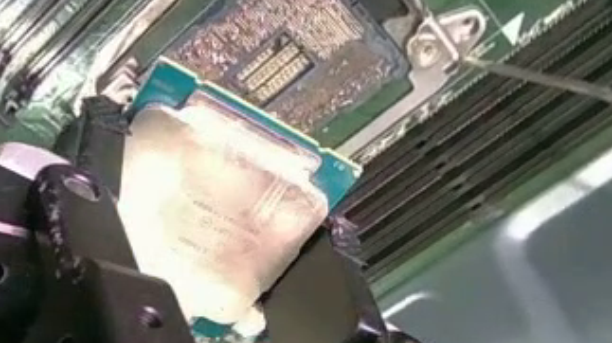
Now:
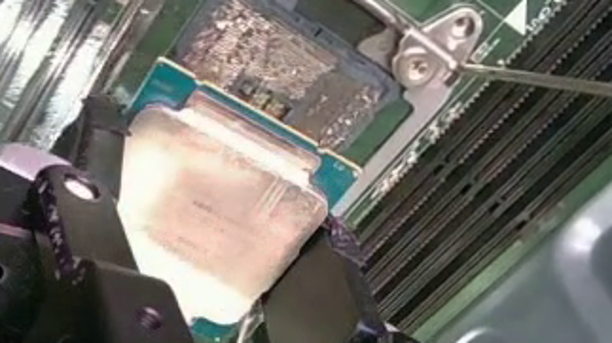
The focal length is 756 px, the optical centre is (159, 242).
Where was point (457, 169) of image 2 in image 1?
[435, 148]
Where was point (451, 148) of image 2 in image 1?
[435, 129]
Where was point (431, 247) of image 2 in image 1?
[397, 213]
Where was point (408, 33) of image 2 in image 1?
[426, 20]
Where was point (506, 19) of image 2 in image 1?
[503, 29]
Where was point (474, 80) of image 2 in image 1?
[469, 72]
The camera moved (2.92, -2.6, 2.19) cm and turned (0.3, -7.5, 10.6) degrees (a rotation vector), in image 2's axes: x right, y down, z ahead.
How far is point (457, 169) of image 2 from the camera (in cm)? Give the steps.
Match in image 1: (435, 148)
Lens distortion: small
With the camera's turn undone = (435, 148) rotated by (-0.3, 7.5, -10.6) degrees = (529, 85)
Disparity in y = 85 - 169 = -84 px
Pixels from centre = 85 - 242 = -157 px
Depth = (focal length * move down - pixels from centre * move ahead) / disparity = (756 * (-2.6) - (-157) * 2.19) / (-84) = (-1965.6 - (-343.83)) / (-84) = -1621.77 / (-84) = 19.3 cm
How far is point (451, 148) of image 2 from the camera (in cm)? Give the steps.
Match in image 1: (435, 129)
Lens distortion: small
With the camera's turn undone = (435, 129) rotated by (-0.3, 7.5, -10.6) degrees = (525, 66)
Disparity in y = 66 - 148 = -82 px
Pixels from centre = 66 - 242 = -176 px
Depth = (focal length * move down - pixels from centre * move ahead) / disparity = (756 * (-2.6) - (-176) * 2.19) / (-82) = (-1965.6 - (-385.44)) / (-82) = -1580.16 / (-82) = 19.3 cm
